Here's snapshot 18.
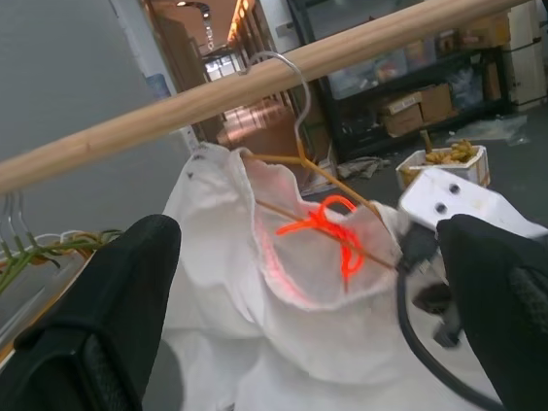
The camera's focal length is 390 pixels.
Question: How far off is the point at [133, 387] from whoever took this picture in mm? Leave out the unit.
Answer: 69

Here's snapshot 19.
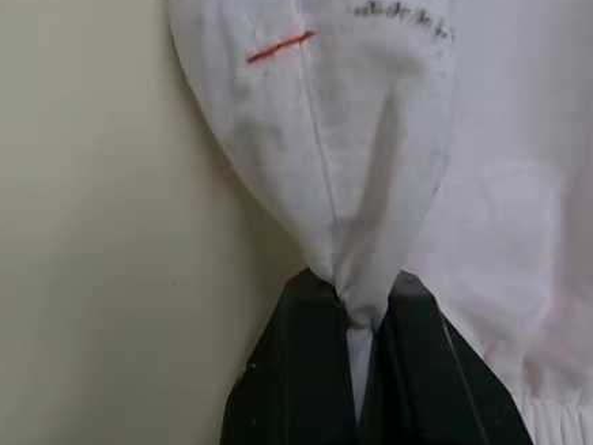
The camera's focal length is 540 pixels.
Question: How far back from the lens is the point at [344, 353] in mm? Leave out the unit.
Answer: 67

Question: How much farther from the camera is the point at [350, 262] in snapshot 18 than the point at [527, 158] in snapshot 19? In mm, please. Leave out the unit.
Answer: 226

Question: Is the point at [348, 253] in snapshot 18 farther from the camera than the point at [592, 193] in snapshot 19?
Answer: Yes

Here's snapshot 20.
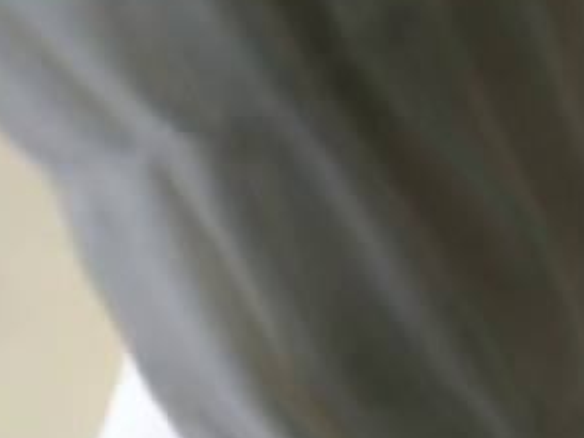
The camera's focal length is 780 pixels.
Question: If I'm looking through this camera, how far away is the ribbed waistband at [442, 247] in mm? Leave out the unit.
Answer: 88

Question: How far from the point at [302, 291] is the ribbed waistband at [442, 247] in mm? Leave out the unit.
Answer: 17

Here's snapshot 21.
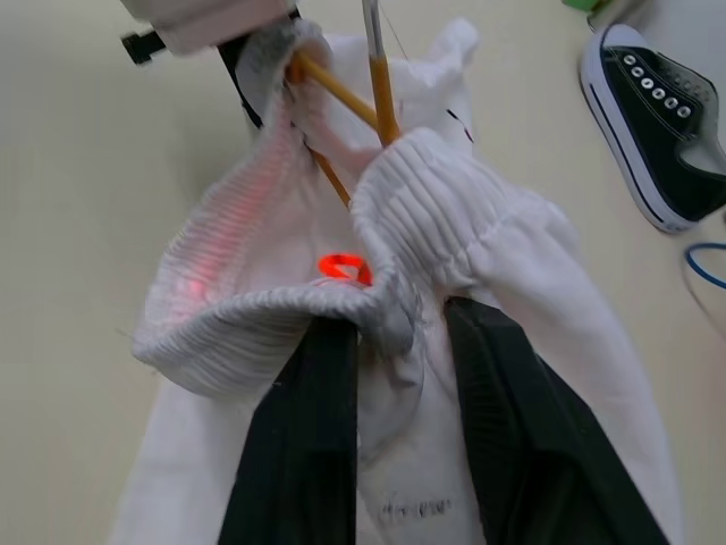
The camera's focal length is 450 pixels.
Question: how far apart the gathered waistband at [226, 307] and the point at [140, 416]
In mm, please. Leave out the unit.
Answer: 159

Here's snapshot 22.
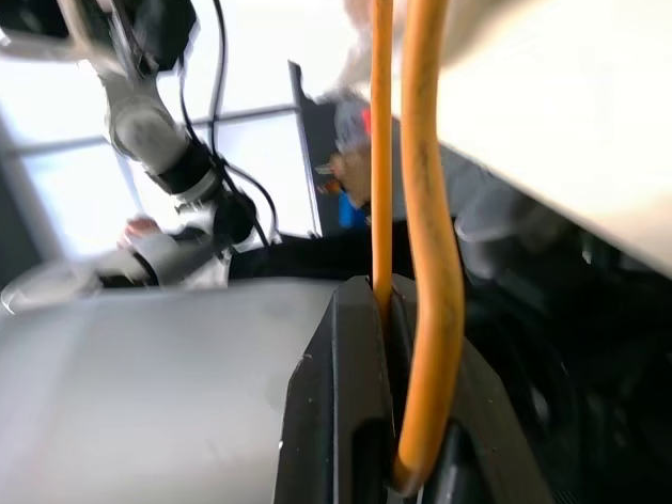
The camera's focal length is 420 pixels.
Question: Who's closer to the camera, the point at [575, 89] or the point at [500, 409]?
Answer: point at [500, 409]

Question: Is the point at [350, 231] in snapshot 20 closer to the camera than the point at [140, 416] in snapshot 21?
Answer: Yes

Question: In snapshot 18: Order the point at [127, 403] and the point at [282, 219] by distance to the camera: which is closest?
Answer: point at [127, 403]

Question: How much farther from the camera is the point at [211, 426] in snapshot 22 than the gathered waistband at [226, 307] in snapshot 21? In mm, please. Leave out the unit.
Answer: 131

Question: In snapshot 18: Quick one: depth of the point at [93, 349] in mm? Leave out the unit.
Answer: 61

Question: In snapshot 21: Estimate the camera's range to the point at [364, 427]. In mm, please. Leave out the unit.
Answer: 88

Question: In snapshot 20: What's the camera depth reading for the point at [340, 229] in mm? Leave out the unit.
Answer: 88

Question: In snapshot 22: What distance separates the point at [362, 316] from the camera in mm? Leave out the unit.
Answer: 71

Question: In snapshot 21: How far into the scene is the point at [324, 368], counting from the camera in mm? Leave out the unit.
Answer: 69

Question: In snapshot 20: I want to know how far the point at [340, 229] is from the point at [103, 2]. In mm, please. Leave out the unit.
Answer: 36

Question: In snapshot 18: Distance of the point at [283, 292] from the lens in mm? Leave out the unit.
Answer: 322

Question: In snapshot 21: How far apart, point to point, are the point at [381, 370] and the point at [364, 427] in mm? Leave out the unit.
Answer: 12

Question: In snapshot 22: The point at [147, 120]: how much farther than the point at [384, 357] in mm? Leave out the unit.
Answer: 291

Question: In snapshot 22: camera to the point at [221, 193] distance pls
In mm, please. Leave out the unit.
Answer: 413

